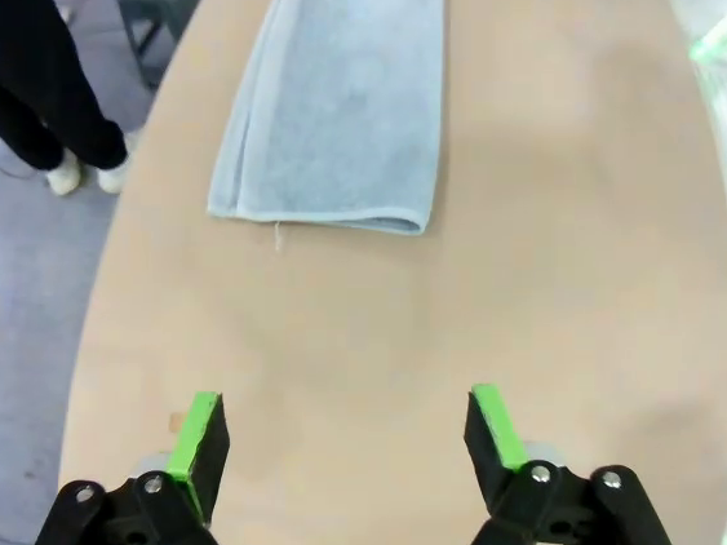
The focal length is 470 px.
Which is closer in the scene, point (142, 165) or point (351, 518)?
point (351, 518)

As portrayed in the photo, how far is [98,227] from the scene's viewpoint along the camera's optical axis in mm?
1296

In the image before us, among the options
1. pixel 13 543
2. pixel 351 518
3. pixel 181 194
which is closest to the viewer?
pixel 351 518

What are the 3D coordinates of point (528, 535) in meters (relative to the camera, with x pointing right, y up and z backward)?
(0.032, -0.050, -0.077)

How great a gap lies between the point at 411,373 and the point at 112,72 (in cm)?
169.4

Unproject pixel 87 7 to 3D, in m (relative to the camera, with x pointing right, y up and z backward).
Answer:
(-1.206, 1.179, -1.575)

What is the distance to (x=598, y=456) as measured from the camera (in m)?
0.32

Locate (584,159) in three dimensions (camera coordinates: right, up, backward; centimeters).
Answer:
(20.4, 10.4, -39.3)

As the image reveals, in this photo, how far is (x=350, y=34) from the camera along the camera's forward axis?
423 mm

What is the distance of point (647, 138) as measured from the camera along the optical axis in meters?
0.41

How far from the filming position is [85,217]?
130.4cm

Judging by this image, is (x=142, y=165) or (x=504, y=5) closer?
(x=142, y=165)

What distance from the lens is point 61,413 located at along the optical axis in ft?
3.73

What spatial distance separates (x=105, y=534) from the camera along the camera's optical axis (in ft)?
0.27

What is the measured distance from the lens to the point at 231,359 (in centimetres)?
33.5

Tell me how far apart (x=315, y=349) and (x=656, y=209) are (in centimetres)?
33.6

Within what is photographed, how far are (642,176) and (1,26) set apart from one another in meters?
1.10

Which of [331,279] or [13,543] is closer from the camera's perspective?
[331,279]

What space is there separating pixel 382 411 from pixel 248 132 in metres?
0.26

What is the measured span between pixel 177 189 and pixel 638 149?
1.428 ft

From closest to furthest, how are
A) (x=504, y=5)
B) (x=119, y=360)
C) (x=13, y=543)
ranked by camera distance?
1. (x=119, y=360)
2. (x=504, y=5)
3. (x=13, y=543)

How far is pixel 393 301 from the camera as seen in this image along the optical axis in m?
0.35

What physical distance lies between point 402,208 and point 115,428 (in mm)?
287
